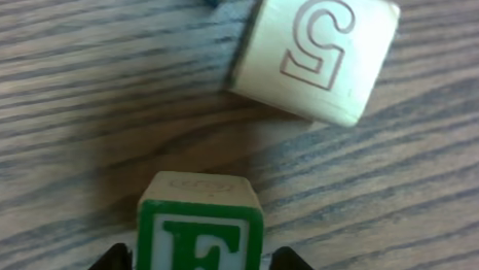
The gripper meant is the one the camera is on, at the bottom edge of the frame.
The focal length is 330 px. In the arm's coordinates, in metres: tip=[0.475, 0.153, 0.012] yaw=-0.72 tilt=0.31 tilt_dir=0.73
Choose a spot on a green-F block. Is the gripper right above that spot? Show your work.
Green-F block: at (198, 250)
Spot straight below the gripper: (210, 263)
Offset right in the image: about -0.004 m
Offset up in the image: about 0.010 m
Image right, in the arm's axes = (cos(yaw), sin(yaw)) = (cos(-0.72), sin(-0.72)) = (0.752, -0.659)
Image up, in the arm's axes = (-sin(yaw), cos(yaw)) = (0.659, 0.752)
Move = offset right * image right + offset up * image up = -0.004 * (0.752, -0.659) + 0.010 * (0.659, 0.752) = (0.004, 0.010) m
Goal = tip + move = (0.475, 0.153) + (0.004, 0.010) = (0.479, 0.163) m
Distance to move = sqrt(0.004^2 + 0.010^2) = 0.011 m
Lined up (within 0.02 m)? 0.011 < 0.02, so yes
